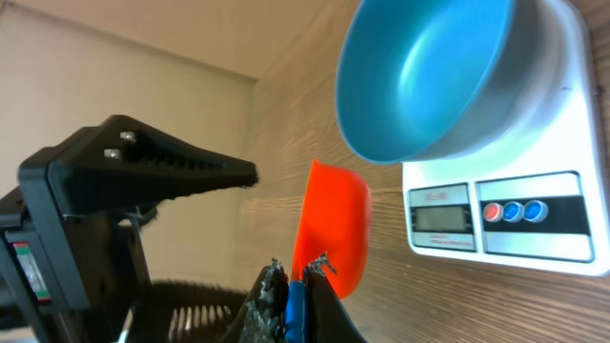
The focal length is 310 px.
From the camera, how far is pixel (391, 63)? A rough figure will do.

30 cm

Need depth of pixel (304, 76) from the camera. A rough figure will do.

64 cm

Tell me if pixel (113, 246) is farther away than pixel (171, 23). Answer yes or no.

no

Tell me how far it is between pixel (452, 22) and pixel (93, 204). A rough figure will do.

28 cm

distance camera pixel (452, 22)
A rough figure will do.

26 cm

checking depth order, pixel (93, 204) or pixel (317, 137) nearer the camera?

pixel (93, 204)

